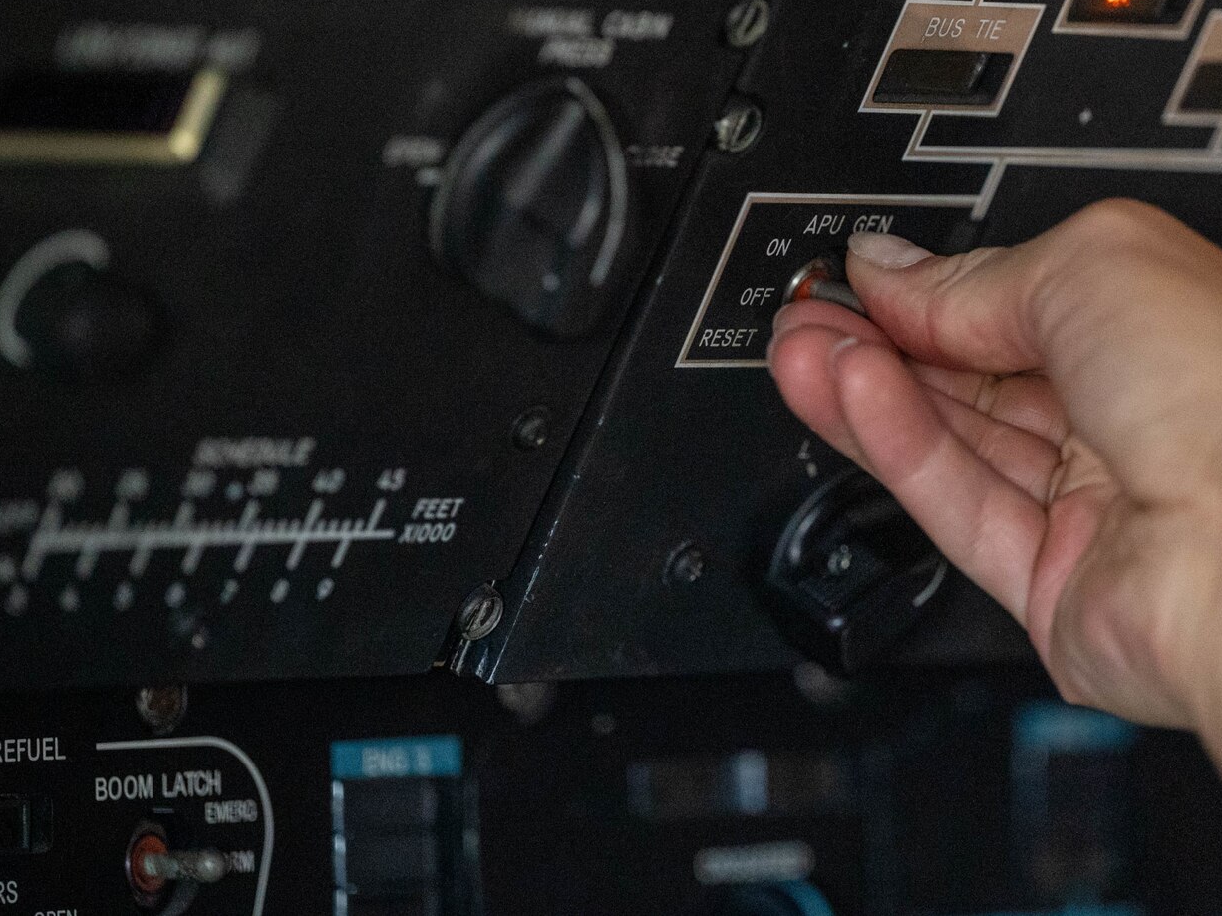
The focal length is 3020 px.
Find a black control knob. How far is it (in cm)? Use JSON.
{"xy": [537, 204], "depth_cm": 48.4}
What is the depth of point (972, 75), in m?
0.529
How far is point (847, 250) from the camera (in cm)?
53.4
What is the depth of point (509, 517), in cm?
51.9
